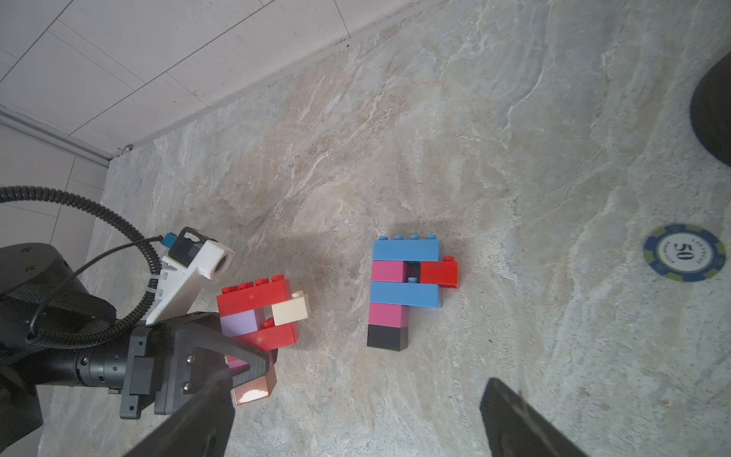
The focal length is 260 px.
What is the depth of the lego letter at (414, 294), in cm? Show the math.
Physical size ≈ 6.4 cm
Opposite edges: (371, 291), (439, 296)
Size in pixels = √((439 − 371)² + (296 − 291)²) = 68 px
Depth = focal length × physical size ÷ size in pixels = 260 × 6.4 ÷ 68 = 24.5 cm
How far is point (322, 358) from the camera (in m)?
0.293
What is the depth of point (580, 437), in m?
0.191
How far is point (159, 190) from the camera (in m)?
0.535
